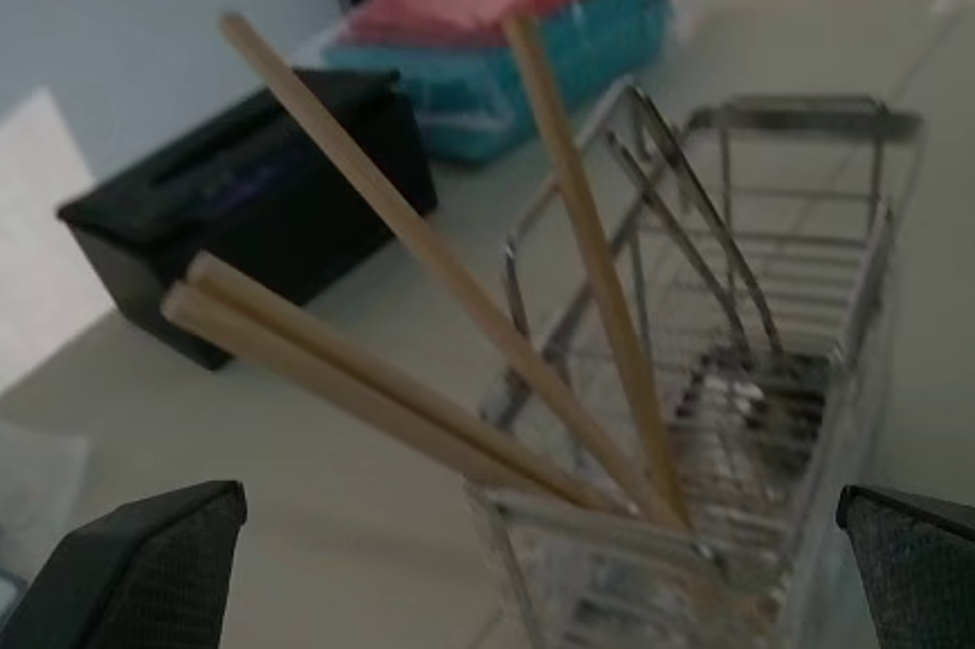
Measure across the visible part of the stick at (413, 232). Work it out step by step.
True span ≈ 17.5 cm
Edges: (225, 17), (665, 518)
Span in pixels = √((665 - 225)² + (518 - 17)²) = 667 px
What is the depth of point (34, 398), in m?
0.555
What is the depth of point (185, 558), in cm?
8.4
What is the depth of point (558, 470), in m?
0.239
